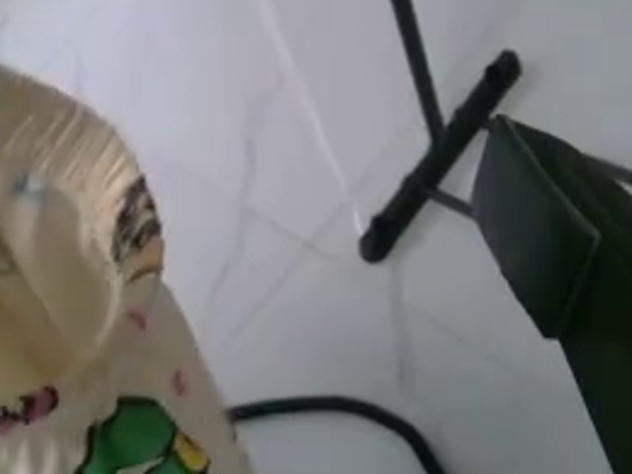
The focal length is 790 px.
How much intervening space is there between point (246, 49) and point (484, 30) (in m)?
0.418

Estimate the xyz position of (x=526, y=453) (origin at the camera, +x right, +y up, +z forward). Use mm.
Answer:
(245, -260, 1059)

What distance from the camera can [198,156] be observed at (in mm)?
1396

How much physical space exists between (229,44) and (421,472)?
84.0cm

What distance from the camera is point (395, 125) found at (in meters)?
1.322

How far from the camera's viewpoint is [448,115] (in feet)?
4.281

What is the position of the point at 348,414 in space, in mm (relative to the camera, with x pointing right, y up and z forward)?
(38, -239, 1126)

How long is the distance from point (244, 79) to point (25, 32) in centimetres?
60.3

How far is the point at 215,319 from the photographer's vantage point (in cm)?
123.7

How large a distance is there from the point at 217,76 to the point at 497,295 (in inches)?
25.53

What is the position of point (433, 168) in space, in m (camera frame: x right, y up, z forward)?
(0.169, 0.104, 1.240)

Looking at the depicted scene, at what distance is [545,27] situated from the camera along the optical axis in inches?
52.58

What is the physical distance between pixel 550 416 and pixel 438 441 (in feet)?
0.447

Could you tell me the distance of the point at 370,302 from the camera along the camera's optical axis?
3.915 ft

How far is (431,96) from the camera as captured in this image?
1135 mm

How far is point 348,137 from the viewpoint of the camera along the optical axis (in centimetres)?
133.1

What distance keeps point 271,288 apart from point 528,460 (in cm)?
41.5

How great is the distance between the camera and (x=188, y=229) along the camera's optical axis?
1.328 metres
